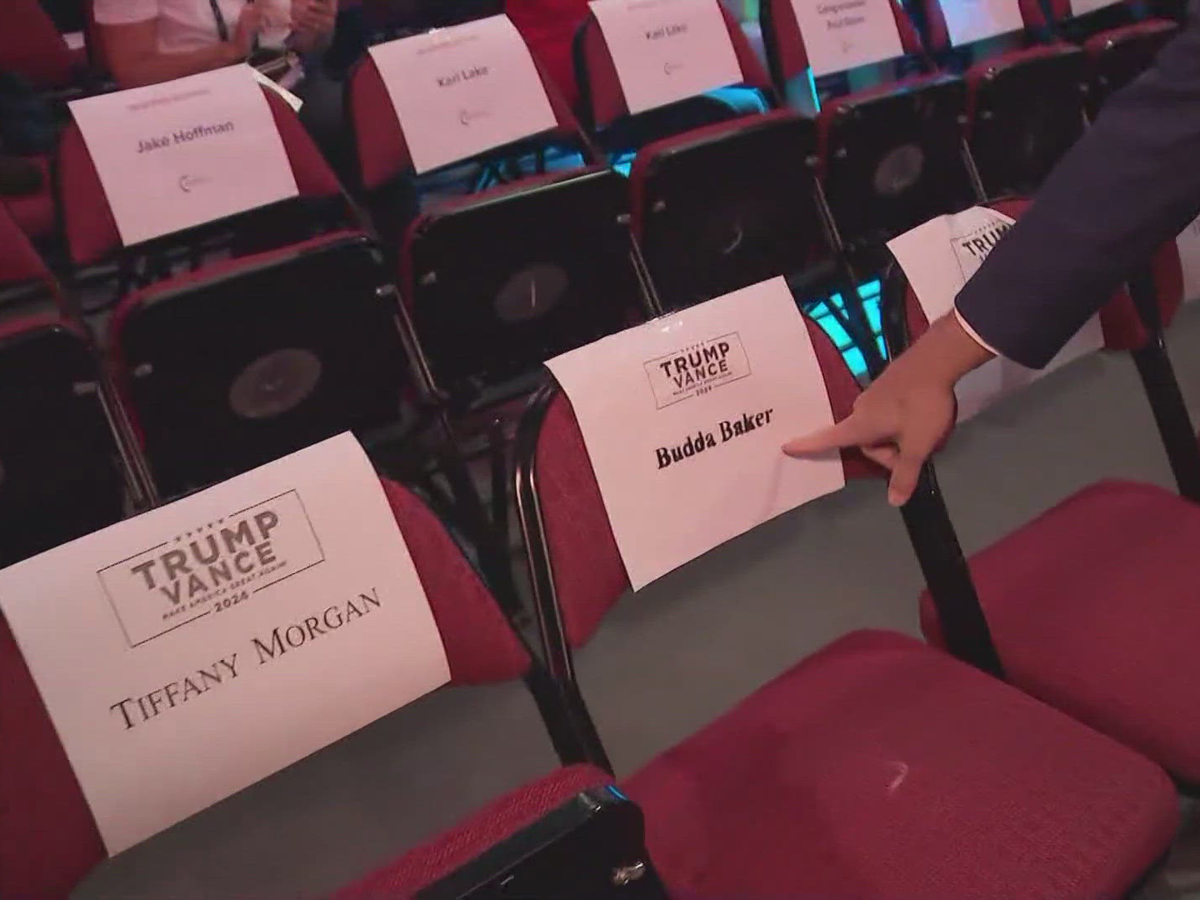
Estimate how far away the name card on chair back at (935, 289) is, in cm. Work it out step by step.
Endpoints: (945, 214), (1031, 384)
Actual span: about 25.9 cm
Span in the image = sqrt((1031 - 945)^2 + (384 - 214)^2) = 191 px
Focal length: about 950 px
Distance from the camera = focal length * actual span / span in the image = 950 * 25.9 / 191 = 128.8 cm
